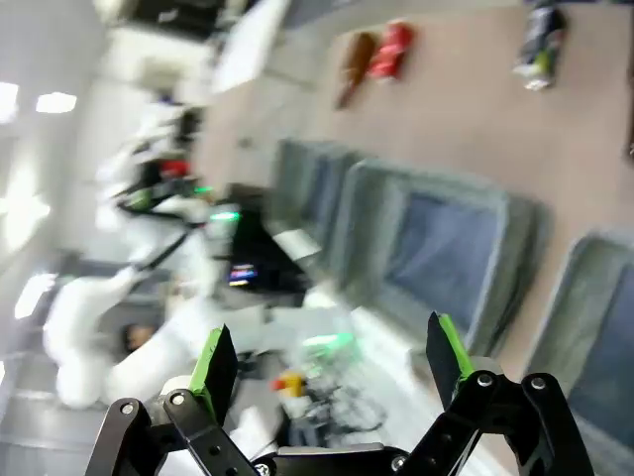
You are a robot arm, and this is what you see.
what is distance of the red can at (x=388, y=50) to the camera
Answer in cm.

It's about 63 cm away.

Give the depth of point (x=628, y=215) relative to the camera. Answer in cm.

Point (x=628, y=215) sits about 28 cm away.

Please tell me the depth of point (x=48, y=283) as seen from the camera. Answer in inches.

It's roughly 167 in from the lens.

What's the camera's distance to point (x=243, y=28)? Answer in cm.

Somewhere near 210 cm.

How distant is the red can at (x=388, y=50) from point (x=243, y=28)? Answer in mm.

1933 mm

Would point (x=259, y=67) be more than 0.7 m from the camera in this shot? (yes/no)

yes

